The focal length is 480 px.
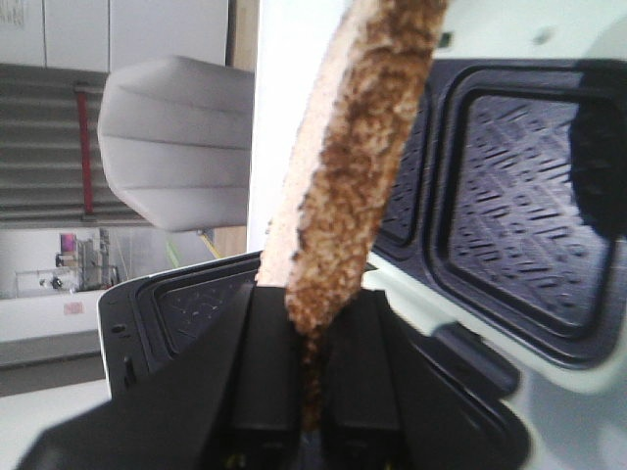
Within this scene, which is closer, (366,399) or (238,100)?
(366,399)

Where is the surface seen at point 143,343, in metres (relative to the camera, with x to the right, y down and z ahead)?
(-0.100, 0.076, 0.283)

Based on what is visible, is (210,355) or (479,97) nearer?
(210,355)

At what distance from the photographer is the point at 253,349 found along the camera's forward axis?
0.090 metres

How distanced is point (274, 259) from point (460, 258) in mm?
182

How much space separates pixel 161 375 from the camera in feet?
0.251

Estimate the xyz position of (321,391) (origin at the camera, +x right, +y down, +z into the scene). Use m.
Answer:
(0.001, 0.031, 0.083)

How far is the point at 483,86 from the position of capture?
26.1cm

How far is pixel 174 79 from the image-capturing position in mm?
1249

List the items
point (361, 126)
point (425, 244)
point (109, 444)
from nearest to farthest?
point (109, 444) < point (361, 126) < point (425, 244)

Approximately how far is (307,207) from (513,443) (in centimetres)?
18.8

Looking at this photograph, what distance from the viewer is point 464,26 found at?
270 mm

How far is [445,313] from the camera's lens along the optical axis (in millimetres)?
304

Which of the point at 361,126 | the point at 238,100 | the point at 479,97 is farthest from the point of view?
the point at 238,100

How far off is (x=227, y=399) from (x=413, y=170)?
259mm

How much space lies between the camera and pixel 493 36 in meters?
0.253

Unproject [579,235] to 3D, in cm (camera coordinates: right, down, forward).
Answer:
(11.7, 1.0, 21.5)

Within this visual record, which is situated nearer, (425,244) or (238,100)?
(425,244)

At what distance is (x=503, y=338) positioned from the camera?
0.253 meters

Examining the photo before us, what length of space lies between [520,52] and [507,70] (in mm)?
11

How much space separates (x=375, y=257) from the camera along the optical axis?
366 millimetres

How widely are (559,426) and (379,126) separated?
248 millimetres

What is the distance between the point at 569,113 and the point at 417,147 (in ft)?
0.346
